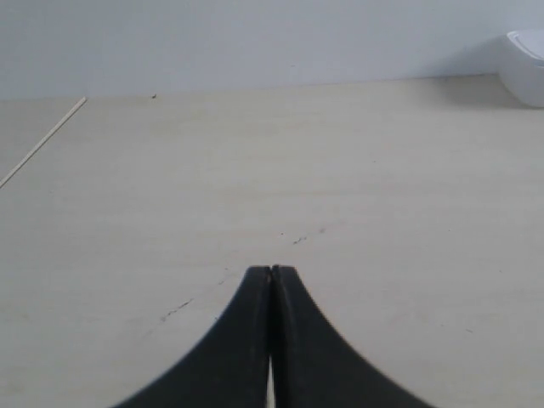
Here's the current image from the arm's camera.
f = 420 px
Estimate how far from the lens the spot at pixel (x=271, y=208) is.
42.1 cm

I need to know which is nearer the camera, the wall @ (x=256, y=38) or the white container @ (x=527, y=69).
The white container

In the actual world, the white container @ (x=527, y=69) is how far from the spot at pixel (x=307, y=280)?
42.0 cm

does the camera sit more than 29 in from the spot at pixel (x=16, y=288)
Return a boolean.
False

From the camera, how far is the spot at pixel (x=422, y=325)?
30.0 cm

